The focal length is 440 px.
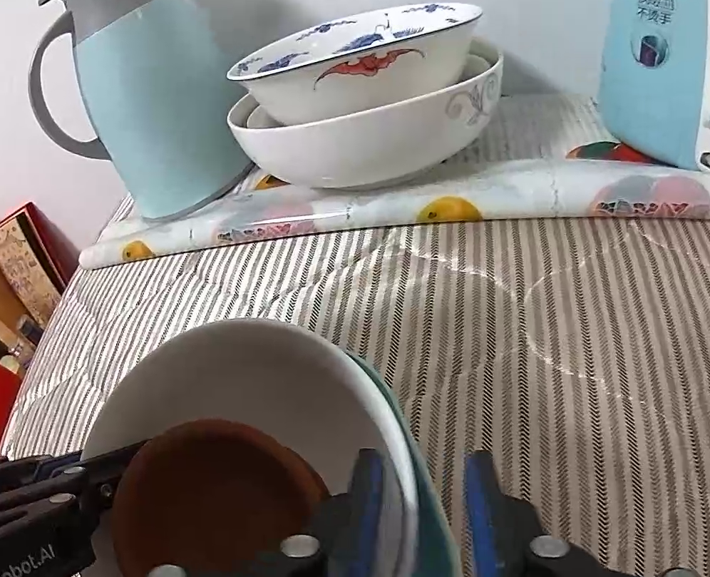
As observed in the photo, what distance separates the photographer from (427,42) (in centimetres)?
21.6

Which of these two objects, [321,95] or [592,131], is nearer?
[321,95]

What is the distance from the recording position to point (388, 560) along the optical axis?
8.6cm

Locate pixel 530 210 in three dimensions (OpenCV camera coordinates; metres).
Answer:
(0.100, -0.048, 0.238)

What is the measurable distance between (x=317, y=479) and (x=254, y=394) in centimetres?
4.4

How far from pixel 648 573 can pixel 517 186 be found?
210mm

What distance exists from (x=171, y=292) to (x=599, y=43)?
1.365 ft

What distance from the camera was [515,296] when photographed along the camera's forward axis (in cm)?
21.5

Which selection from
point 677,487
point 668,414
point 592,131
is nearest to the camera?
point 677,487

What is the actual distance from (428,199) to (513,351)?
4.14 inches

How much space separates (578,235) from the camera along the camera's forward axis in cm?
23.0

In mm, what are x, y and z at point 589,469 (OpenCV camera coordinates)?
(94, 72, 148)

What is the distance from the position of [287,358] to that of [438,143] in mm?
166

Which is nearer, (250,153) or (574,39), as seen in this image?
(250,153)

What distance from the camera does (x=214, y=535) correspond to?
0.12 metres

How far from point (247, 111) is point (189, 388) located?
0.767 ft

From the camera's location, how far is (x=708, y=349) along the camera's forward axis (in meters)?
0.16

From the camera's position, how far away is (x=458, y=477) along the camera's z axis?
0.16 meters

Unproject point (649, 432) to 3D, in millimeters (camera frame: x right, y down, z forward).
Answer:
(124, 59, 148)

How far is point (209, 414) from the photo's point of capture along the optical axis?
0.15 m

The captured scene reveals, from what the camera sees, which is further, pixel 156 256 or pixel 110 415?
pixel 156 256

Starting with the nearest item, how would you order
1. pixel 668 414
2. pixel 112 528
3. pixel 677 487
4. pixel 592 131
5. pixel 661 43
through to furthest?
1. pixel 112 528
2. pixel 677 487
3. pixel 668 414
4. pixel 661 43
5. pixel 592 131

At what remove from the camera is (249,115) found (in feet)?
0.99
